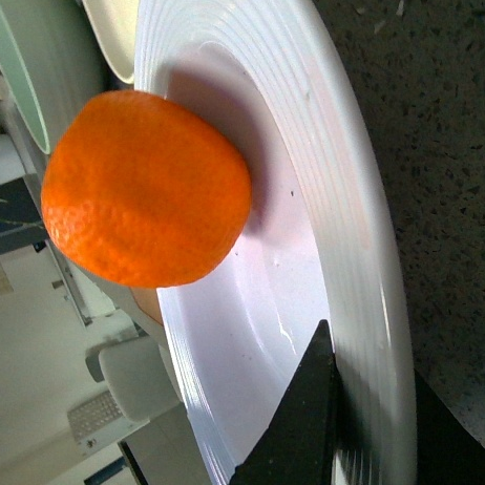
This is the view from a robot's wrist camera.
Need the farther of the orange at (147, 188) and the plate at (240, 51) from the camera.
orange
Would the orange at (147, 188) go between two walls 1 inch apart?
no
